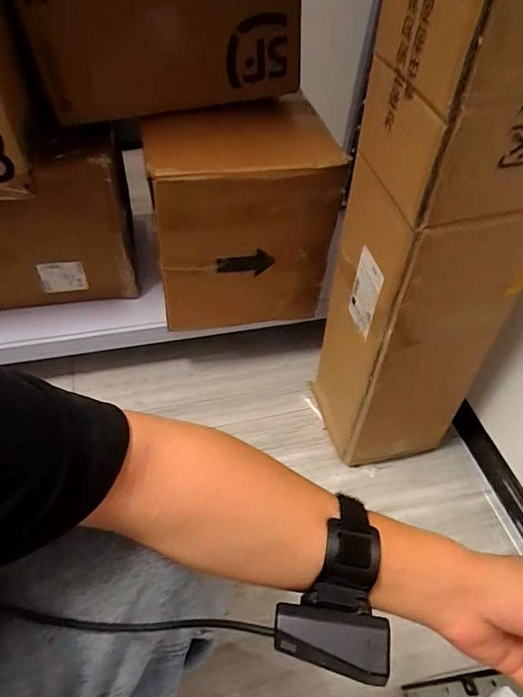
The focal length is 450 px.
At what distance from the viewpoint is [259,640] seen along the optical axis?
2.326 ft

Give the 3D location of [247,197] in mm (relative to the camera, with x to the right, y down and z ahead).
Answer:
(-22, -233, 703)

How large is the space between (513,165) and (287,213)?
1.139ft

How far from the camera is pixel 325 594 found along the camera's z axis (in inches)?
11.41

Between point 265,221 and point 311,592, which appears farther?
point 265,221

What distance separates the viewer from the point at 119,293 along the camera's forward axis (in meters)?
0.934

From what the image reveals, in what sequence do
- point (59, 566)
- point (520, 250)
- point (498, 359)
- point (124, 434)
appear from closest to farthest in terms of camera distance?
point (124, 434) → point (59, 566) → point (520, 250) → point (498, 359)

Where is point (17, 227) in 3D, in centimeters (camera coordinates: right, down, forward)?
(-40.4, -20.1, 75.2)

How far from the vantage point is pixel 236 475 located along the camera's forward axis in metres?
0.297

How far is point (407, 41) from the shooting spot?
46.3 centimetres

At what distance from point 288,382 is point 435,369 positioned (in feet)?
1.273

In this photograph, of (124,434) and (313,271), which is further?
(313,271)

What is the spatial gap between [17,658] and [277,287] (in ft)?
2.240

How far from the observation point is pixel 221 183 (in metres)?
0.677

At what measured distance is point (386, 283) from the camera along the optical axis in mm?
595

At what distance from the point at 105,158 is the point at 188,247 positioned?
7.33 inches

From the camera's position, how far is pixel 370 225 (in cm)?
71.4

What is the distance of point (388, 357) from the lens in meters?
0.664

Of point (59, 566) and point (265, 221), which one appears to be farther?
point (265, 221)

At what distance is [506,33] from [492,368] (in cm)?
59.6

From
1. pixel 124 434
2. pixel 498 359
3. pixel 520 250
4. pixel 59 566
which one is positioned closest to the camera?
pixel 124 434

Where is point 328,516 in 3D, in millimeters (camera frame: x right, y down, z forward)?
(45, 113, 304)

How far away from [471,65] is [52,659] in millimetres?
553
